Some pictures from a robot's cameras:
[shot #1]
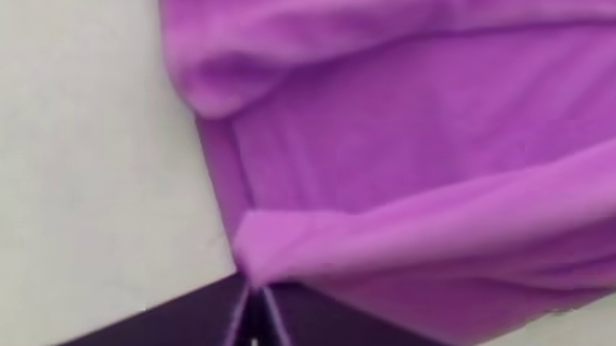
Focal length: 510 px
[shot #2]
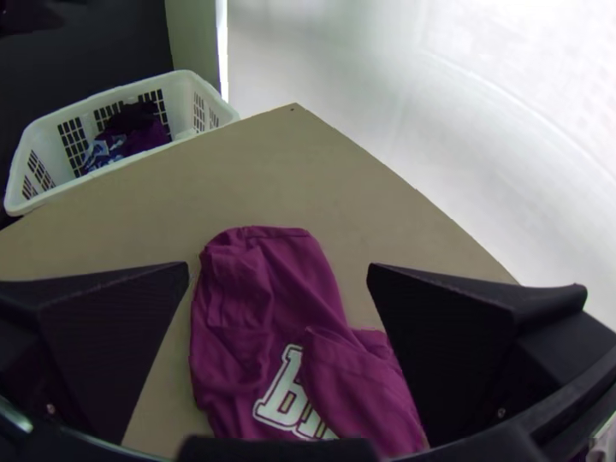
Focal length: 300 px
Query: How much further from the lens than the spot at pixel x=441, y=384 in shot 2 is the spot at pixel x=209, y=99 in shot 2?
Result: 22.9 inches.
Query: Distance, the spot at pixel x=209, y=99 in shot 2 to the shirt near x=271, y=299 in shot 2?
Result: 22.1 inches.
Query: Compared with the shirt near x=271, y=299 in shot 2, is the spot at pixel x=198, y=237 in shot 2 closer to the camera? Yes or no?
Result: No.
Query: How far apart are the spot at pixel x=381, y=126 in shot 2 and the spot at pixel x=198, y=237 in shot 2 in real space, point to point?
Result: 15.5 inches.
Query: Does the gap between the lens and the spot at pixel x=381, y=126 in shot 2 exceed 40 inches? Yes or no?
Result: No.
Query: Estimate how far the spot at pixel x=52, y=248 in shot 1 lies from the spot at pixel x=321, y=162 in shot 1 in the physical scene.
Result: 4.4 inches.
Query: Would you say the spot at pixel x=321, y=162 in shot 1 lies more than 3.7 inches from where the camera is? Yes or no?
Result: Yes.
